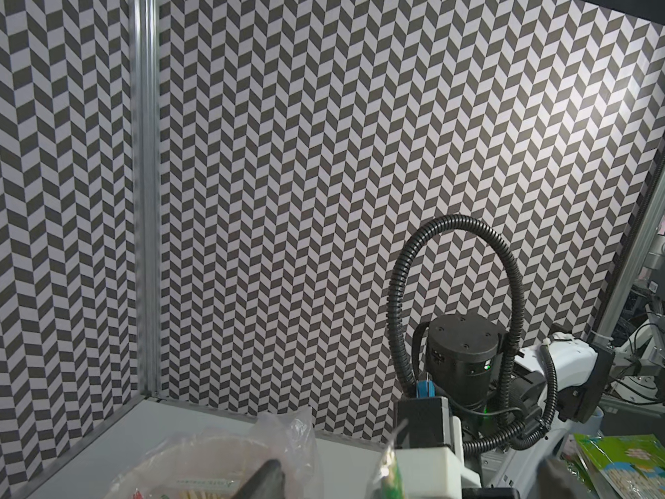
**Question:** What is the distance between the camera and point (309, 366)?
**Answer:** 75.8 cm

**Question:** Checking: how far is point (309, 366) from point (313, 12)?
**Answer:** 63.7 cm

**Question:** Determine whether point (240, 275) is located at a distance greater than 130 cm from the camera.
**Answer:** no

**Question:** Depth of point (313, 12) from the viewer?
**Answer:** 60.7 cm

